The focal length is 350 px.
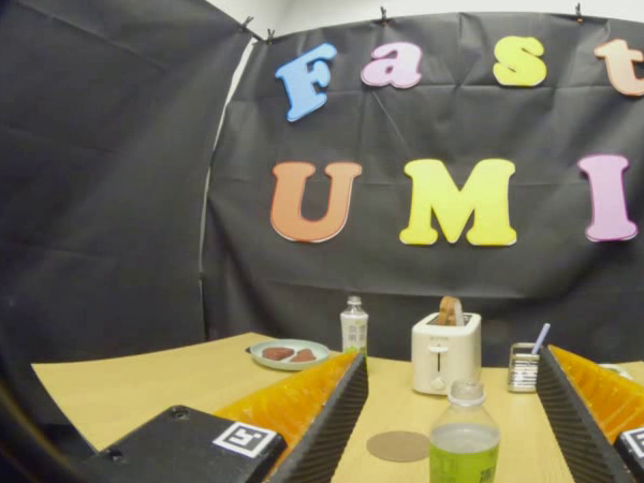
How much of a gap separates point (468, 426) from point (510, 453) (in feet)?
0.813

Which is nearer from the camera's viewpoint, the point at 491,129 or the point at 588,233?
the point at 588,233

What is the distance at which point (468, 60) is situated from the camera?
0.945 m

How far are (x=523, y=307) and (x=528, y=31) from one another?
43.60 inches

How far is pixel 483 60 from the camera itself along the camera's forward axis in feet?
3.018

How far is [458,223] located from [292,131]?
732 millimetres

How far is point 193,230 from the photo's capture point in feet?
4.261

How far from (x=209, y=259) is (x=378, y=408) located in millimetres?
940

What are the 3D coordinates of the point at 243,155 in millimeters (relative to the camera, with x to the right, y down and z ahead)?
(-334, -368, 1309)

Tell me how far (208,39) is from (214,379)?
152.9 cm

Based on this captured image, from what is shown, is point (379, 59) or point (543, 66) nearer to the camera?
point (543, 66)

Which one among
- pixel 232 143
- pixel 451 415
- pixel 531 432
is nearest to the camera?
pixel 451 415

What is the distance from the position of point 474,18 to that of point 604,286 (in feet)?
3.921

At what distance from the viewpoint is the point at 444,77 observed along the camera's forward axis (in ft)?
3.217

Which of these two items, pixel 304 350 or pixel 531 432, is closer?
pixel 531 432

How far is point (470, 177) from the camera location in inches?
35.53

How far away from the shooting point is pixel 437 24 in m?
1.038

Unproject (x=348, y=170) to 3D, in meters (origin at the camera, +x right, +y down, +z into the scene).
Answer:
(0.078, -0.259, 1.090)

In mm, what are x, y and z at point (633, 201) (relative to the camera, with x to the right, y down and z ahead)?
(805, -113, 630)

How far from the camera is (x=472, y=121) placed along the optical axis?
91.6 cm

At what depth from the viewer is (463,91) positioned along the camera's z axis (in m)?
0.940

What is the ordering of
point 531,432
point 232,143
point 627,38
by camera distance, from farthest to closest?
point 232,143, point 627,38, point 531,432

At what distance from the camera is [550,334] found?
28.93 inches
